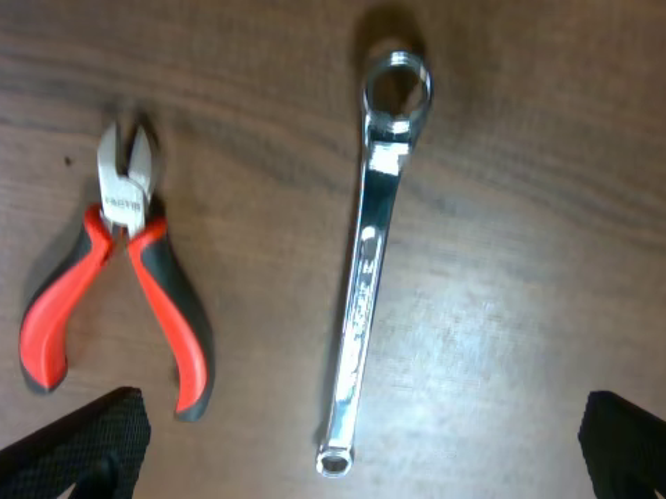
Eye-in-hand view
The distance between the lens and the spot at (343, 313) is 162 mm.
Looking through the camera, the spot at (275, 29) is about 120 mm away.
Of the spot at (243, 230) and the spot at (232, 53), nearest the camera position is the spot at (232, 53).
In camera coordinates, the spot at (484, 151) has a depth of 132 mm.
From the look of it, the spot at (128, 125) is 134 mm from the camera.
The segment joining the spot at (232, 53) and the spot at (128, 125) has a length of 38 mm.
The camera sees the spot at (117, 229) at a depth of 140 mm.
